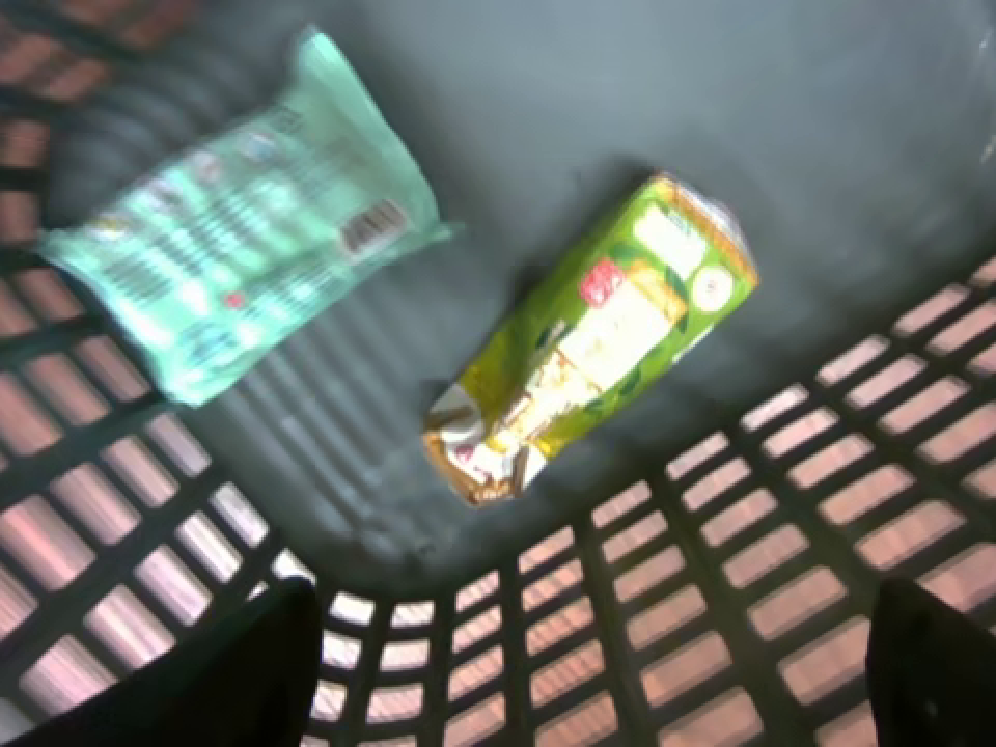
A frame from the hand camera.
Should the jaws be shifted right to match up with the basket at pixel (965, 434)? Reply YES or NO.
YES.
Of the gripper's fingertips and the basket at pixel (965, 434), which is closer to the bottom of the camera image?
The gripper's fingertips.
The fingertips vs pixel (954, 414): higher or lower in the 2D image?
Lower.
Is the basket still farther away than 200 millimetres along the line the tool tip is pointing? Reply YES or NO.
NO.
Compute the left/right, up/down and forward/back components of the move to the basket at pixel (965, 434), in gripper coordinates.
Right: 114 millimetres; down: 31 millimetres; forward: 101 millimetres.
